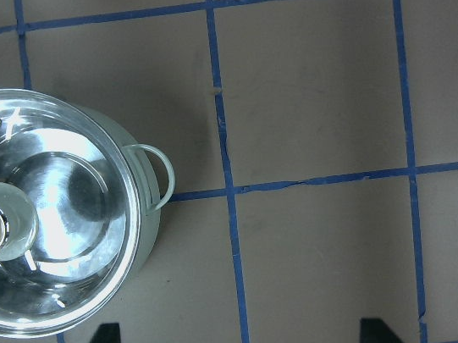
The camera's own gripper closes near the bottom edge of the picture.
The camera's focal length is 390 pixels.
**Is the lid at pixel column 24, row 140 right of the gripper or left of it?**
left

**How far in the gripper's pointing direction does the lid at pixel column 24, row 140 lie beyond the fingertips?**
0.295m

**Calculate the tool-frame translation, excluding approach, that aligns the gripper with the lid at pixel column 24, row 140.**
0.222m left, 0.085m up

